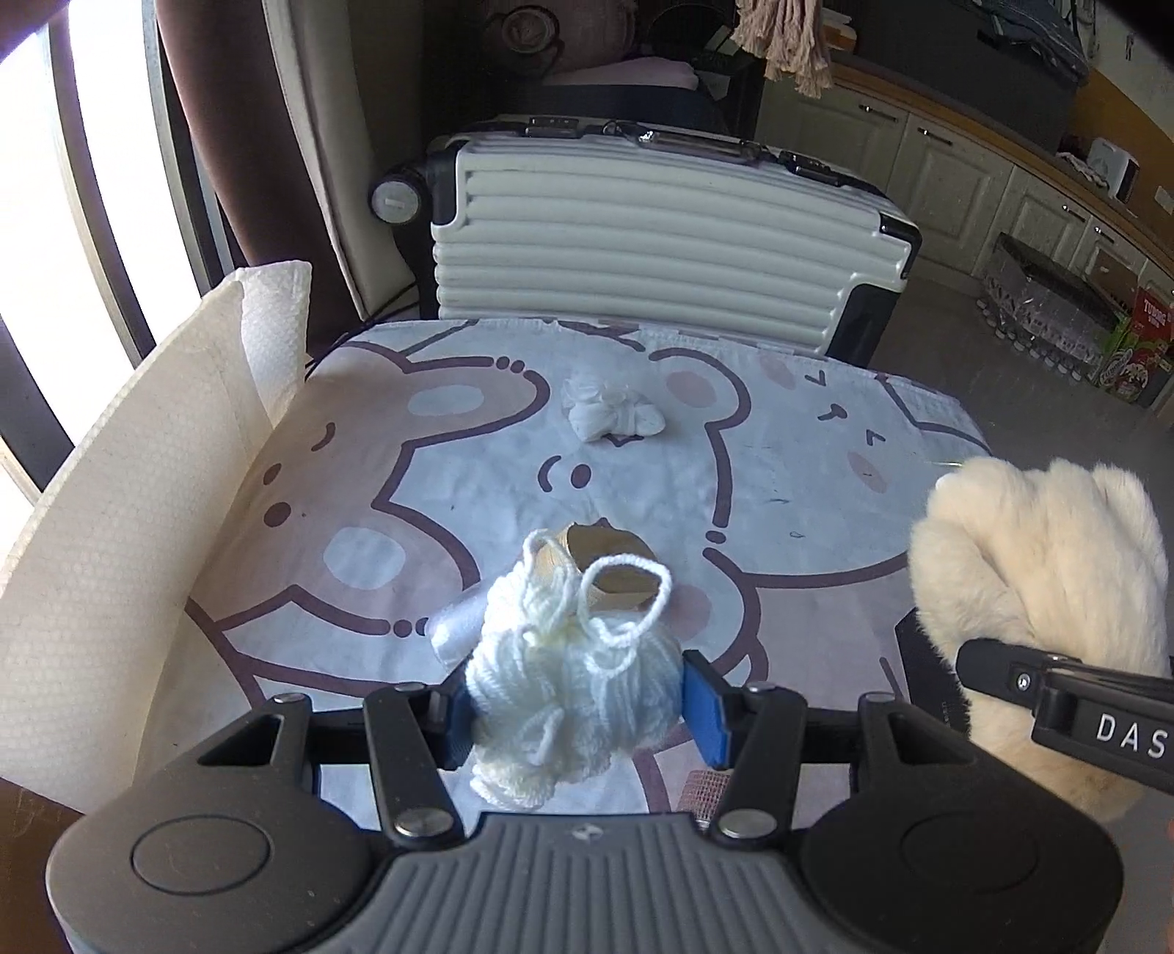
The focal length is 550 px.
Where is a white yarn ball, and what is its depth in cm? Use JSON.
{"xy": [569, 687], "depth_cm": 12.2}
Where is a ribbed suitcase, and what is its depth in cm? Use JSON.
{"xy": [552, 216], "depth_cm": 43.5}
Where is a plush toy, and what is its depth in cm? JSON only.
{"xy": [1054, 558], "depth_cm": 12.4}
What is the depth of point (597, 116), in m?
0.517
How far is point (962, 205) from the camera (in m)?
0.976
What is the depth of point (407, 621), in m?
0.330
